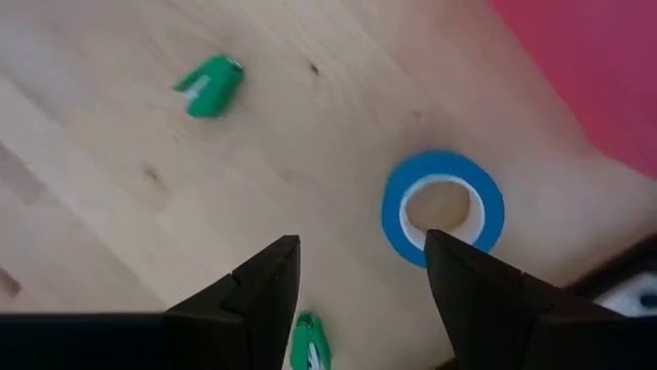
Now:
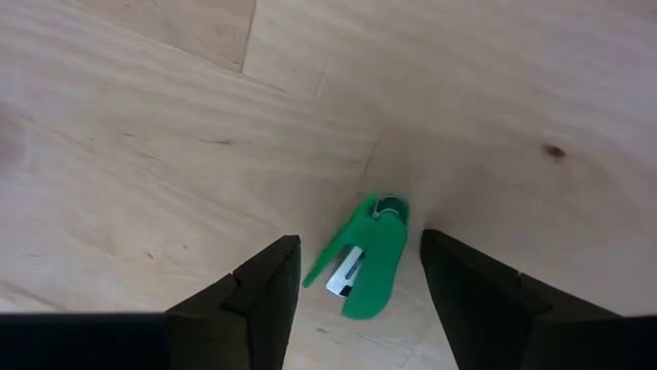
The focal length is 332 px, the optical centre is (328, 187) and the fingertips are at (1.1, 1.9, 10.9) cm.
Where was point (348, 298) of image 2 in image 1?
[193, 104]
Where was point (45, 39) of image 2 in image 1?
out of view
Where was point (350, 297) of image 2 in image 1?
[194, 104]
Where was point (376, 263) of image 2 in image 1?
[211, 87]
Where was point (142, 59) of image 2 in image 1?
out of view
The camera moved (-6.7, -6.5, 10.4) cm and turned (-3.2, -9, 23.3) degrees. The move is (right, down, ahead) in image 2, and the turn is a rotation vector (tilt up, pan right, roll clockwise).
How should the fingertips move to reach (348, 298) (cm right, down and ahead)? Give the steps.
Match in image 1: (193, 104)
Lens distortion: small
With the camera's turn undone = (193, 104) rotated by (3.2, 9, -23.3) degrees = (224, 137)
Shift in y = 137 - 298 = -161 px
Pixels from centre = 137 - 187 = -50 px
Depth = (focal length · move down - pixels from centre · move ahead) / shift = (332 · (-6.5) - (-50) · 10.4) / (-161) = (-2158 - (-520)) / (-161) = -1638 / (-161) = 10.2 cm
Right of the camera = (x - centre x) · depth / focal length = (348 - 328) · 10.2 / 332 = 0.6 cm
Down from the camera = (y - centre y) · depth / focal length = (298 - 187) · 10.2 / 332 = 3.4 cm
Offset = (right, down, depth) - fingertips = (0.6, 3.4, 10.2) - (1.1, 1.9, 10.9) = (-0.5, 1.5, -0.7) cm
Between the fingers? maybe
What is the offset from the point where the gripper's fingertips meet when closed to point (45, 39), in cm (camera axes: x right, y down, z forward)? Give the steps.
Match in image 1: out of view, so can't triangulate
Depth by eye ≈ 10.3 cm
Right of the camera = (x - centre x) · depth / focal length = (45 - 328) · 10.3 / 332 = -8.8 cm
Down from the camera = (y - centre y) · depth / focal length = (39 - 187) · 10.3 / 332 = -4.6 cm
Offset = (right, down, depth) - fingertips = (-8.8, -4.6, 10.3) - (1.1, 1.9, 10.9) = (-9.9, -6.5, -0.6) cm
Between the fingers? no
